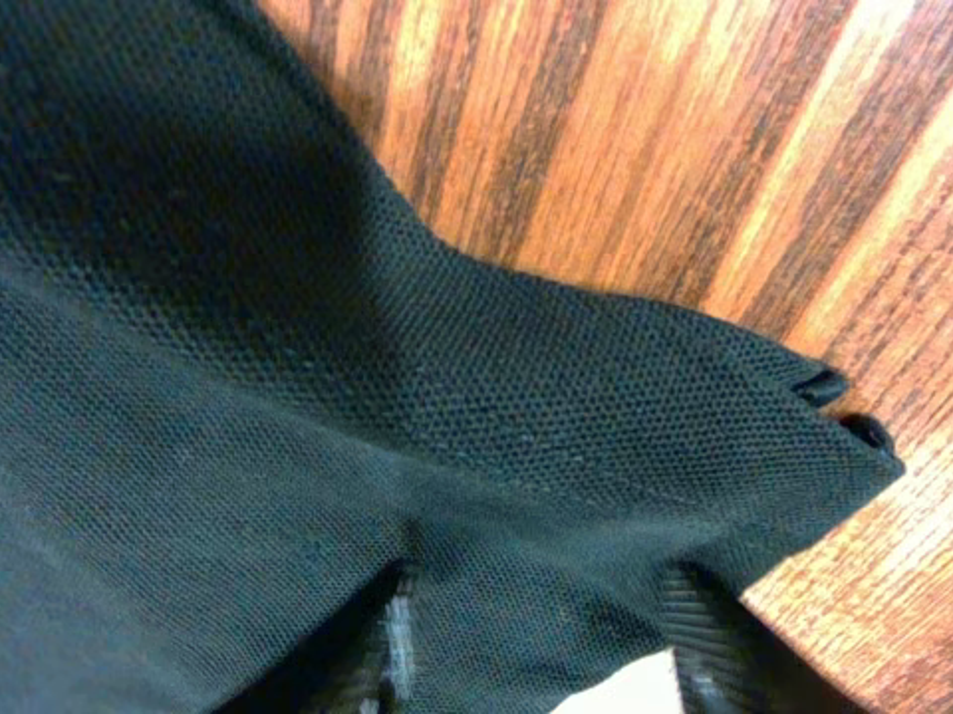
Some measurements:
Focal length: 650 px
- Sideways adjustment for the dark fabric near x=241, y=383, in mm? Positive means right.
= -34
- Up or down, in the image from the gripper's camera, to point the fingers at the dark fabric near x=241, y=383?
= up
- How far is the dark fabric near x=241, y=383 from me, looking through this camera, in mm?
= 73
